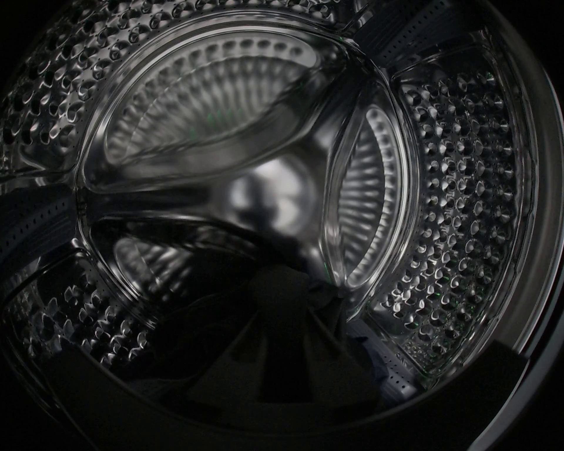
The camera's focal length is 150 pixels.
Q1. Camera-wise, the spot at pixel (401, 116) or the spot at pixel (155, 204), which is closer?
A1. The spot at pixel (155, 204).

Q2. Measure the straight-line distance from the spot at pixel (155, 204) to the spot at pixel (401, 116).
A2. 14.2 inches.

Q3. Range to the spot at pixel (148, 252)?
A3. 5.2 inches.

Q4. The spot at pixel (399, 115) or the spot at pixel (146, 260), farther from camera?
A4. The spot at pixel (399, 115).

